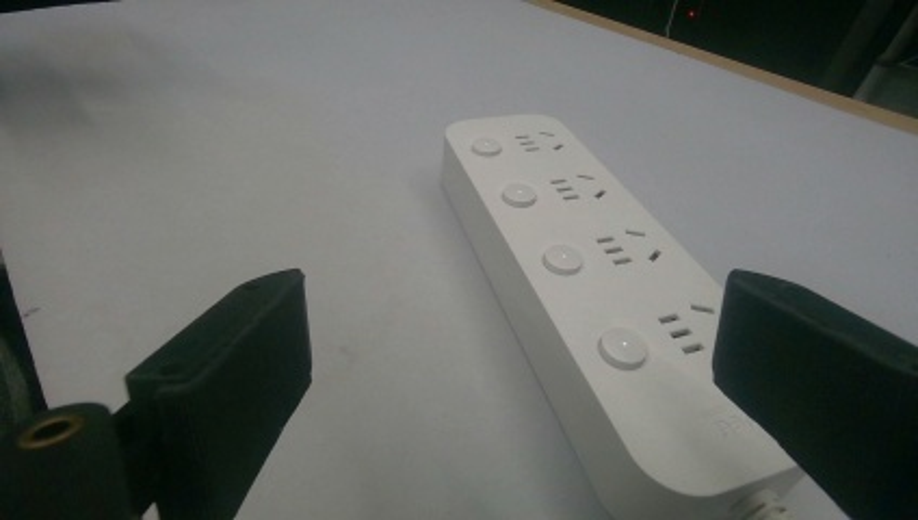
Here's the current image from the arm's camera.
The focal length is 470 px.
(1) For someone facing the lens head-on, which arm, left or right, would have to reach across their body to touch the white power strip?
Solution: right
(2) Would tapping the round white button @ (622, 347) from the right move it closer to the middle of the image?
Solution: yes
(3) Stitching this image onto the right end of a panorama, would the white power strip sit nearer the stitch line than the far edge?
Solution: no
